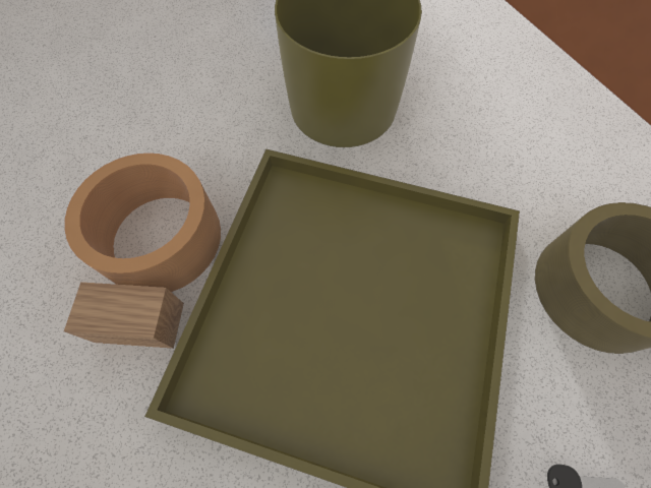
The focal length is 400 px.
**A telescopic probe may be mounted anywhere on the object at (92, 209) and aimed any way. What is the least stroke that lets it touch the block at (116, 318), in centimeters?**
0.4

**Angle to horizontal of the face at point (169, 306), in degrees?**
90

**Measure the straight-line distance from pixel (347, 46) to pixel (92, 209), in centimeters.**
26.7

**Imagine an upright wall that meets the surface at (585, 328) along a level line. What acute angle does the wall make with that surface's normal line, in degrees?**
90

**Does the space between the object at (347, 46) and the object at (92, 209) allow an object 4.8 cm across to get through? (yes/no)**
Yes

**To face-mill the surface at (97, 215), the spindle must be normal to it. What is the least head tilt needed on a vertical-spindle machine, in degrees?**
90

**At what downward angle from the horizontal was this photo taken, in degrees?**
65

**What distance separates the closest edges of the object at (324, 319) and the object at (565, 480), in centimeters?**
4.0

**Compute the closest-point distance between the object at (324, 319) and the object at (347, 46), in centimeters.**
3.0

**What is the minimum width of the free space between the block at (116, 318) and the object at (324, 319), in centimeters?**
0.8

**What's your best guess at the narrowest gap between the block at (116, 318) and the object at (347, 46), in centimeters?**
17.8

